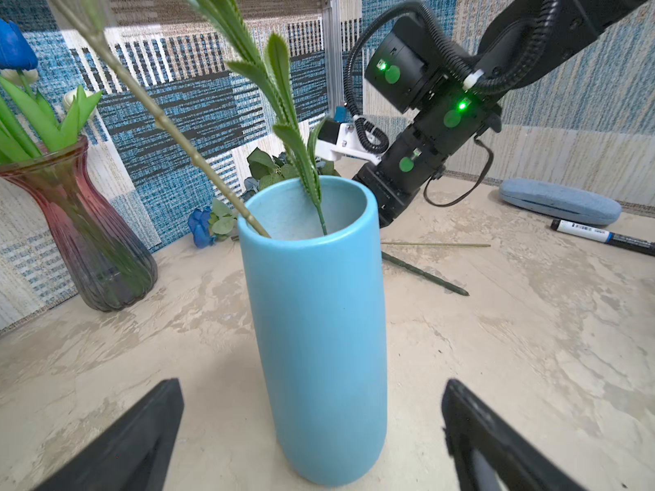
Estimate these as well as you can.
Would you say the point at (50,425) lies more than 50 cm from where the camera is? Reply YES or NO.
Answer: NO
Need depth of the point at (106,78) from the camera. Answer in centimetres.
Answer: about 40.5 cm
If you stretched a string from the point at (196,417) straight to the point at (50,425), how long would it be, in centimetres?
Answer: about 15.9 cm
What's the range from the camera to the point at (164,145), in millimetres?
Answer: about 501 mm
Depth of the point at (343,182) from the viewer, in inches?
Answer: about 6.2 in
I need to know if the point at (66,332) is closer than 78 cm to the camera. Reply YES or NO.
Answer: YES
